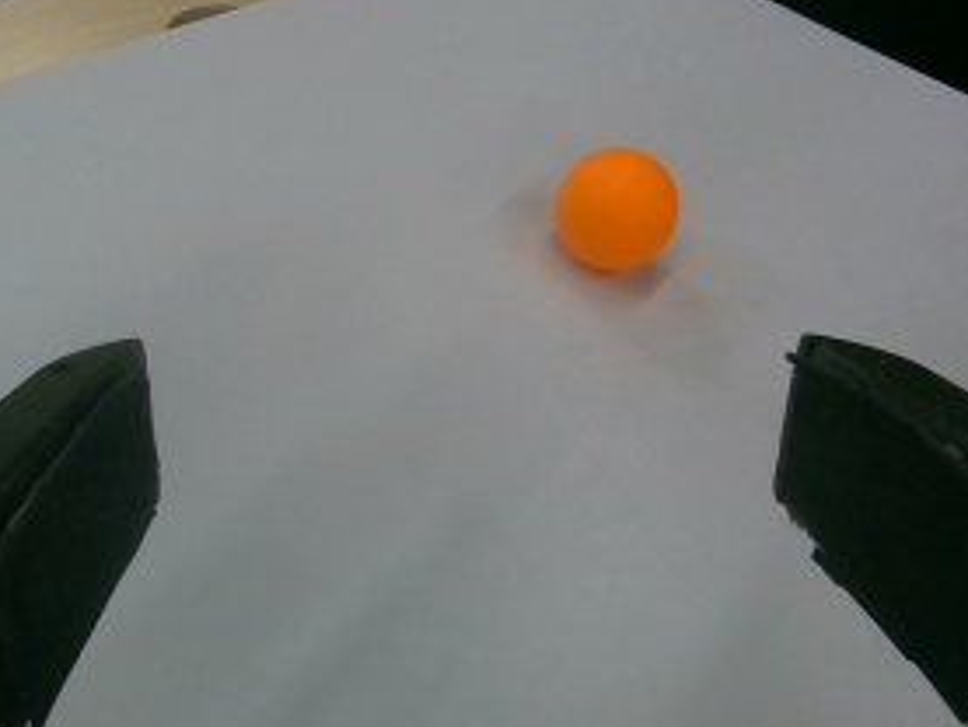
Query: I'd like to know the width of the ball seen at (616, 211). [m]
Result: 0.039
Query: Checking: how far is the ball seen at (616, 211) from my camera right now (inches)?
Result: 9.3
